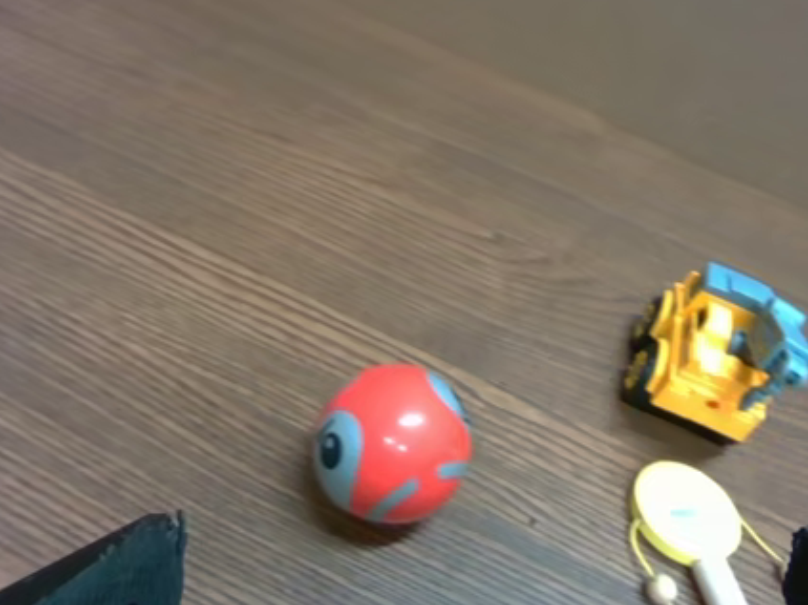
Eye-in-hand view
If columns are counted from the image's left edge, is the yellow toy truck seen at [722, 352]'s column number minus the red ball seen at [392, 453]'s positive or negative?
Positive

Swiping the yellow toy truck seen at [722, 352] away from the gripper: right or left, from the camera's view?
Right

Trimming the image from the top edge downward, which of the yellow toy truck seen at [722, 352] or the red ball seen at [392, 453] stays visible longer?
The red ball

